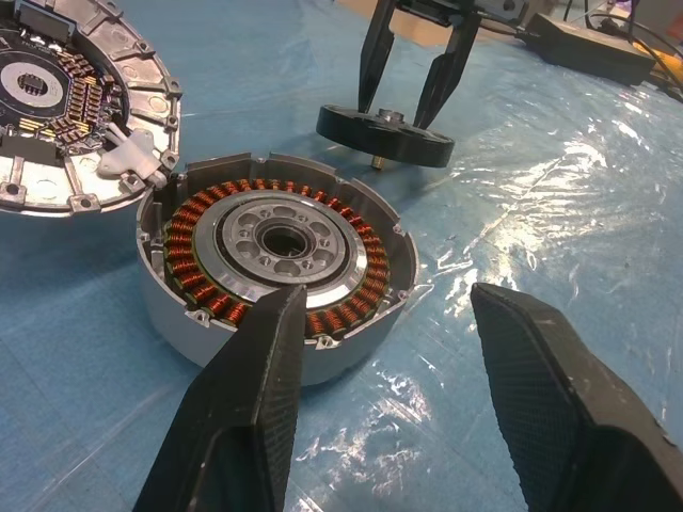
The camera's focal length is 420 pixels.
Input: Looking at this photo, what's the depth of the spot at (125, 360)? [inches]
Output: roughly 5.1 inches
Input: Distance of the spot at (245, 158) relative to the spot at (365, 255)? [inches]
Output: roughly 2.5 inches
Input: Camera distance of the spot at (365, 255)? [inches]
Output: roughly 5.9 inches
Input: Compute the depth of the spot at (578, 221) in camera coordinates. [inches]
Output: roughly 11.2 inches
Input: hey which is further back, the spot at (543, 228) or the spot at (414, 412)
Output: the spot at (543, 228)
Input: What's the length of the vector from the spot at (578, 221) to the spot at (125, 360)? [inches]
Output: roughly 11.1 inches
